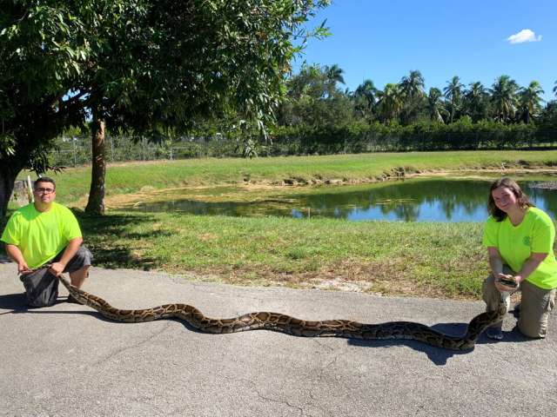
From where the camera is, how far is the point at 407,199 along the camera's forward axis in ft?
86.9

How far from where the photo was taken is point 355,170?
38.0 meters

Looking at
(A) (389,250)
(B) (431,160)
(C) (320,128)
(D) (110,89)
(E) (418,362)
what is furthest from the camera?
(C) (320,128)

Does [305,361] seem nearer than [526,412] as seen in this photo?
No

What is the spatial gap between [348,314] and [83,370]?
3.16 meters

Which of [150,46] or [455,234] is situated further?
[455,234]

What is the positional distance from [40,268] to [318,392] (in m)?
4.12

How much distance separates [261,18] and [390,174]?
33196 mm

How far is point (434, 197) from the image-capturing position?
89.8ft

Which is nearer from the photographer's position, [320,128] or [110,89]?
[110,89]

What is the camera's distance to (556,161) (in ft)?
151

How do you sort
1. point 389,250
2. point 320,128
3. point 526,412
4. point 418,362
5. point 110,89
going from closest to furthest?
point 526,412 → point 418,362 → point 110,89 → point 389,250 → point 320,128

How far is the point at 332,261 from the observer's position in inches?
350

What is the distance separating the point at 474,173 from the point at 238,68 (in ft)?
129

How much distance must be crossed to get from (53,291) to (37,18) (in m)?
3.72

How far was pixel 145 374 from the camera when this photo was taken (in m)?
4.50

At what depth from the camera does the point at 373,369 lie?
4539 mm

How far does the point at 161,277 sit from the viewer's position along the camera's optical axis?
7.99 m

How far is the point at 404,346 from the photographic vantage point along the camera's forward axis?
5039 millimetres

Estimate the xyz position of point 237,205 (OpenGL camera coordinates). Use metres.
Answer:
(-2.17, 0.16, -24.61)

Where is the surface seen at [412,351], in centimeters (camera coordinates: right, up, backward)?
(140, -149, -490)

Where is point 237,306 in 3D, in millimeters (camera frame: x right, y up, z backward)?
(-562, -1332, -6387)

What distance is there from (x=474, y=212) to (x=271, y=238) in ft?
45.6
